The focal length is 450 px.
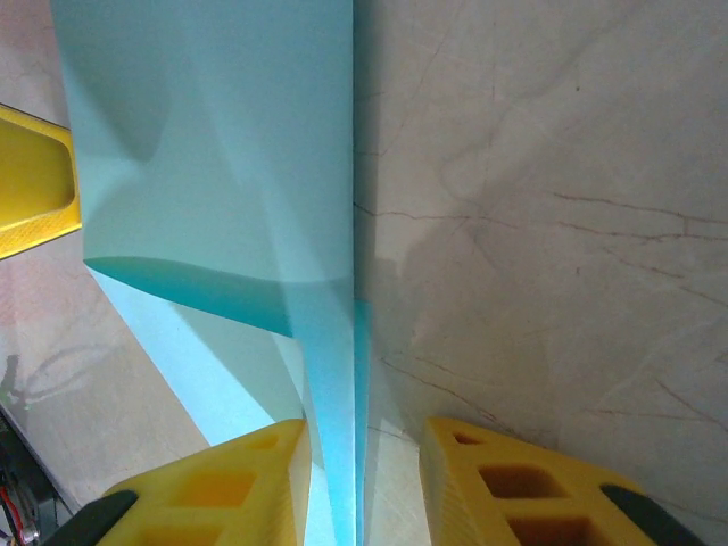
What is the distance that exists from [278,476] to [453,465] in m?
0.027

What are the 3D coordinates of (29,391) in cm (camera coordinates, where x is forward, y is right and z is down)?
(28.1, -20.9, 7.4)

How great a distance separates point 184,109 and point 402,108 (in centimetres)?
6.7

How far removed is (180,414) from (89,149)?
3.81 inches

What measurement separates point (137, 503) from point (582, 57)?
3.56 inches

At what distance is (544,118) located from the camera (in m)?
0.070

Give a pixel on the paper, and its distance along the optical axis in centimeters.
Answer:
[229, 171], 11.3 centimeters

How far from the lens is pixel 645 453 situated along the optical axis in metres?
0.069

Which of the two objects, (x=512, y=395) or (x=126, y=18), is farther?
(x=126, y=18)

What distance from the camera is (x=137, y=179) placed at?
5.55 inches

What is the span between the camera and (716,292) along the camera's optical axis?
0.060 m

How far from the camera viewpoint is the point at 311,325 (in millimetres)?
105

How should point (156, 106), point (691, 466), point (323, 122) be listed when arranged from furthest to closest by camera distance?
1. point (156, 106)
2. point (323, 122)
3. point (691, 466)

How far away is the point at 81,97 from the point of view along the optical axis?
0.152m

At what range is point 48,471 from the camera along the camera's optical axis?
28.5cm

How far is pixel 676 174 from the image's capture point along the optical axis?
6.1cm

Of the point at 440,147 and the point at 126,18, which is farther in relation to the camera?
the point at 126,18

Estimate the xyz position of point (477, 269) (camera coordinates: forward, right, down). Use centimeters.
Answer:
(8.1, 2.1, -0.1)
